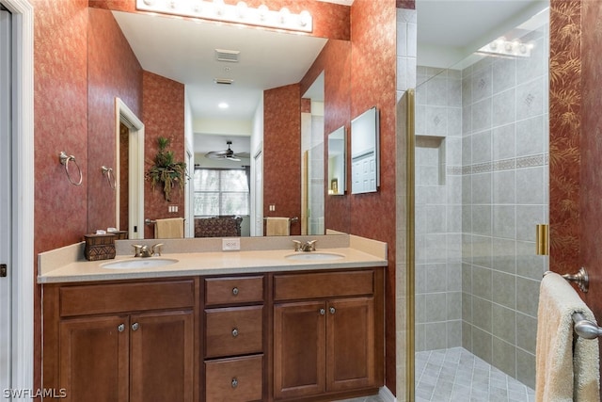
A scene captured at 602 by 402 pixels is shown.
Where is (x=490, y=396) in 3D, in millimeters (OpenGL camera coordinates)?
(1144, -1181, -1955)

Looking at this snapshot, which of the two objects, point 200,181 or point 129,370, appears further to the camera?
point 200,181

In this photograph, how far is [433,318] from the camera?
96.5 inches

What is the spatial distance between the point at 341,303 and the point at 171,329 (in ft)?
3.21

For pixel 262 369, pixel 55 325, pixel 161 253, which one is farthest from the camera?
pixel 161 253

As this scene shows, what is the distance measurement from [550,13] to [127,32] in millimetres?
2426

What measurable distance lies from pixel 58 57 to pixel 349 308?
2.15 m

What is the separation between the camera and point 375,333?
2037 millimetres

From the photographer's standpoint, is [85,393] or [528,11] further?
[528,11]

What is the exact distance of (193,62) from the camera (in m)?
2.38

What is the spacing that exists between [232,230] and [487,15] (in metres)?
2.48

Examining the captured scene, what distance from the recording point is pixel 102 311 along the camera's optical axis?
164 centimetres

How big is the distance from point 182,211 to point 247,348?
41.6 inches

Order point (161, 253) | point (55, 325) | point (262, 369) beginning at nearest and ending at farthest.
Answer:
point (55, 325)
point (262, 369)
point (161, 253)

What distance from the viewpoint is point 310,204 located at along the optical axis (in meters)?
2.58

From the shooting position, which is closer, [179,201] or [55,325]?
[55,325]

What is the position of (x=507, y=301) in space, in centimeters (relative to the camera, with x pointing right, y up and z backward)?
(118, -57, -185)

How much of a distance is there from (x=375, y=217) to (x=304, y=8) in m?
1.70

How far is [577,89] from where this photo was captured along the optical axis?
1.09m

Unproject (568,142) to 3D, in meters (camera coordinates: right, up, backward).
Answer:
(0.93, 0.20, -1.12)

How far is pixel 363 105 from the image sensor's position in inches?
92.3

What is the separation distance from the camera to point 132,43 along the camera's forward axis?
7.42 feet

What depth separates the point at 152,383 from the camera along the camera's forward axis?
1.71 metres
